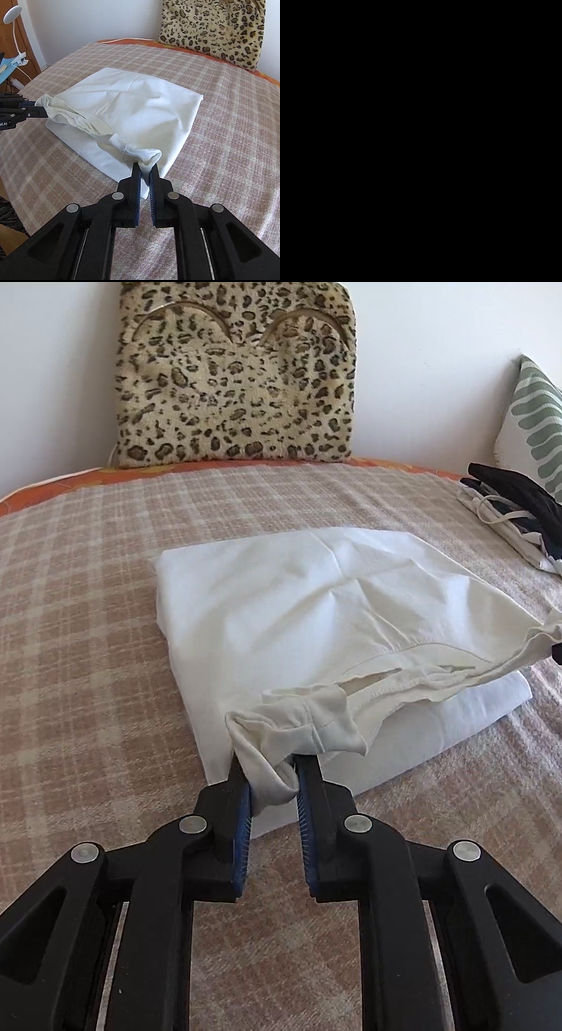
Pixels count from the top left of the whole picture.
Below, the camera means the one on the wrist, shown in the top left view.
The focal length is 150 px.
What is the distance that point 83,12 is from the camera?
56.1 cm

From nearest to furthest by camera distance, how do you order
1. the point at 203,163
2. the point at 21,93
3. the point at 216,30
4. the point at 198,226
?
the point at 198,226
the point at 203,163
the point at 216,30
the point at 21,93

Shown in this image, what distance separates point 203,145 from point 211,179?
0.05 meters

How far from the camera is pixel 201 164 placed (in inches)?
7.27

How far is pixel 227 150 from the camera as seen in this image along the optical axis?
0.19 metres

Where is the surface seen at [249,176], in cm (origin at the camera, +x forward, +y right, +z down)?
(16.2, 15.8, 5.7)

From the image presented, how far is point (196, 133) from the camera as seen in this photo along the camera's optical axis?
0.700 feet

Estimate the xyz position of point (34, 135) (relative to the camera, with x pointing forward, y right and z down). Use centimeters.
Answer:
(24.8, -22.3, -0.5)

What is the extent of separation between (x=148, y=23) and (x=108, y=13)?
0.801ft

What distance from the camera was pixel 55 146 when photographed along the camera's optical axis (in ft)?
0.74

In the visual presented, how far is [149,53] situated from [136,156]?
1.273 feet

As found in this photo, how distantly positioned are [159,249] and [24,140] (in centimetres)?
32.0

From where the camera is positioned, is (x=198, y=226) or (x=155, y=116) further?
(x=155, y=116)

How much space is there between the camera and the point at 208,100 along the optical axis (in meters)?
0.25

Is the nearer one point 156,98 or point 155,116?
point 155,116

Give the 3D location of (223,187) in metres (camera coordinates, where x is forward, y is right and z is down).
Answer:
(0.162, 0.108, 0.065)

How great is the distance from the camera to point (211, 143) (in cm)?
20.1

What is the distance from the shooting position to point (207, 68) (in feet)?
1.05

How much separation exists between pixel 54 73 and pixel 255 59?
2.222ft

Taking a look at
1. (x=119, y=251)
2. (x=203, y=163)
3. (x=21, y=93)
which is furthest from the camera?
(x=21, y=93)

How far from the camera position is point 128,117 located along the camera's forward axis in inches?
7.39

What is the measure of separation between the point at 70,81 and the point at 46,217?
34.4 centimetres
